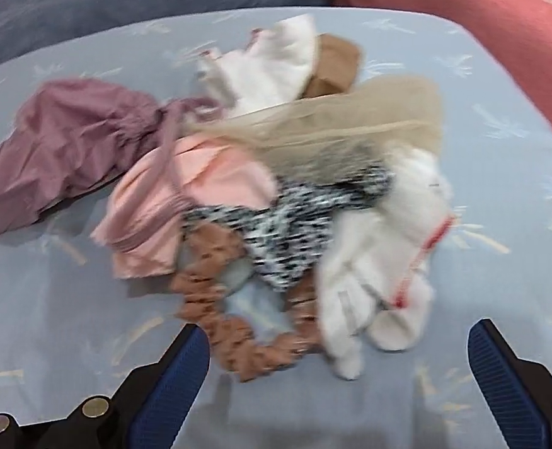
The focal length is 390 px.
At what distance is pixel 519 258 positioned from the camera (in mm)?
199

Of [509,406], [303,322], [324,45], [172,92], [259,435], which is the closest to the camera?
[509,406]

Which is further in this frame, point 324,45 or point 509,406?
point 324,45

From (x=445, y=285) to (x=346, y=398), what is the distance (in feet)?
0.268

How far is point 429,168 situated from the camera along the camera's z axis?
0.625 feet

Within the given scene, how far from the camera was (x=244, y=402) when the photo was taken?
16.4 centimetres

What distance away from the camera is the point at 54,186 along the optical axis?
188 mm

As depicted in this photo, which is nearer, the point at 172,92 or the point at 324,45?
the point at 324,45

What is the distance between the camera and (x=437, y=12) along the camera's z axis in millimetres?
443

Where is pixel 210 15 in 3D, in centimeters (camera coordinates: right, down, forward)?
(-7.8, -22.4, 37.4)

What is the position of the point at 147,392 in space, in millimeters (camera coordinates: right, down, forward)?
(-32, 39, 83)

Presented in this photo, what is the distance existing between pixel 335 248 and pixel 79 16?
1.681ft

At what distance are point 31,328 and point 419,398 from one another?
0.210 metres

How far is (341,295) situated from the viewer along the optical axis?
174mm

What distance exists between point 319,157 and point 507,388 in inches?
5.22

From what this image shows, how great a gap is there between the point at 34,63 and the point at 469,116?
45.3cm

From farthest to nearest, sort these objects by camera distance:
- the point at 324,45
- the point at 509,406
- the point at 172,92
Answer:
the point at 172,92
the point at 324,45
the point at 509,406

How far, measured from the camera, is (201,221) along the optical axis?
0.593ft

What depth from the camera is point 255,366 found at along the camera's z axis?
16.3cm

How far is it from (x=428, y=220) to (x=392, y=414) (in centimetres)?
9.5

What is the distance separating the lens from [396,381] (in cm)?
16.5

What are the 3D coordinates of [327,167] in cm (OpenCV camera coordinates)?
(2.4, -2.7, 18.3)

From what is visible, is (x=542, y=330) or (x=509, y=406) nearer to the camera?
(x=509, y=406)
